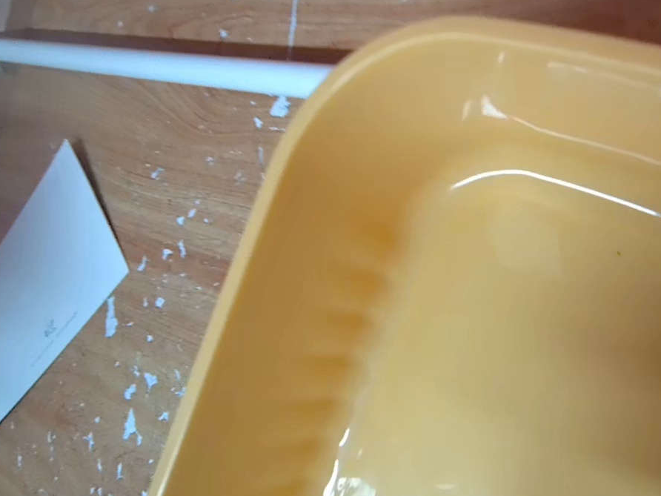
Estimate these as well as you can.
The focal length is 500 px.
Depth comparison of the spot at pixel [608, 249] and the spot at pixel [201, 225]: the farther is the spot at pixel [201, 225].
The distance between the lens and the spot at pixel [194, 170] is 0.27 meters.
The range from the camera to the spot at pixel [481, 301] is 0.16 meters.
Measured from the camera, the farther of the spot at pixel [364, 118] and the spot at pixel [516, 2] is the spot at pixel [516, 2].
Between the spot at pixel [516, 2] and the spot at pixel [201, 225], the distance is 0.17 meters.
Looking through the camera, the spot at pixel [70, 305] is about 0.32 meters away.
